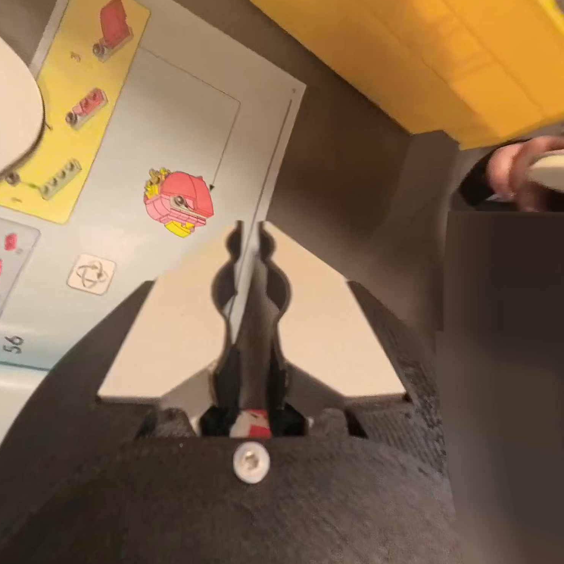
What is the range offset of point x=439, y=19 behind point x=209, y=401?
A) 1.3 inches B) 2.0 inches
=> B)
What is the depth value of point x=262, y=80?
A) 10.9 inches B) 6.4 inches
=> B)
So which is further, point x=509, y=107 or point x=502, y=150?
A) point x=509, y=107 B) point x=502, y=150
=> B)
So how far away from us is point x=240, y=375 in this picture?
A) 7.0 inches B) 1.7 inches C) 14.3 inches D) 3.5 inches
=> A)
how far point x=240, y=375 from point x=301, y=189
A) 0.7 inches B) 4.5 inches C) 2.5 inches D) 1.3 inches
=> B)
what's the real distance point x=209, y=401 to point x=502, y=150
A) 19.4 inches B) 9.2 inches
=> B)
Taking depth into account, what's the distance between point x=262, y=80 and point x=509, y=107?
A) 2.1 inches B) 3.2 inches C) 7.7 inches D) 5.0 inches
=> D)
